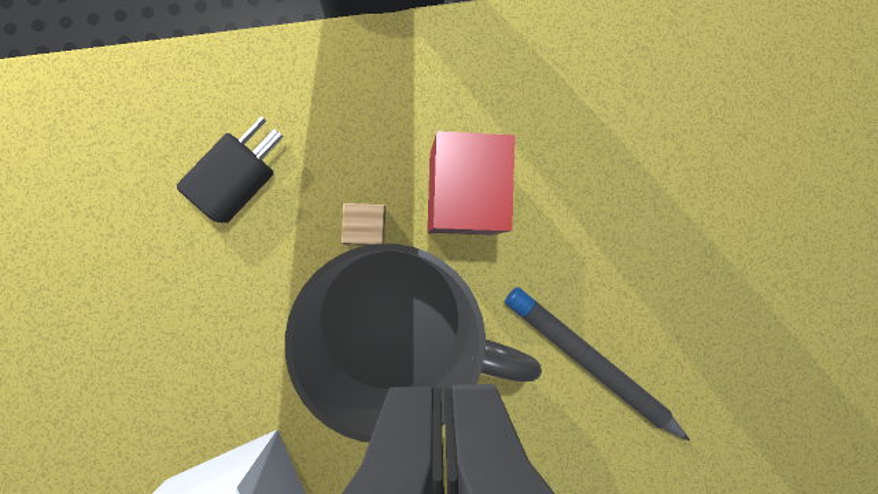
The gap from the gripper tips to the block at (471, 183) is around 0.162m.
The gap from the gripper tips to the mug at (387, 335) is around 0.196m.
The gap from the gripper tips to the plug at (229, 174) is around 0.215m.
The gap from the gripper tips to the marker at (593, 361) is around 0.214m.
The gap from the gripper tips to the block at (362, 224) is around 0.187m.
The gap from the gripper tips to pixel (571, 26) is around 0.284m.
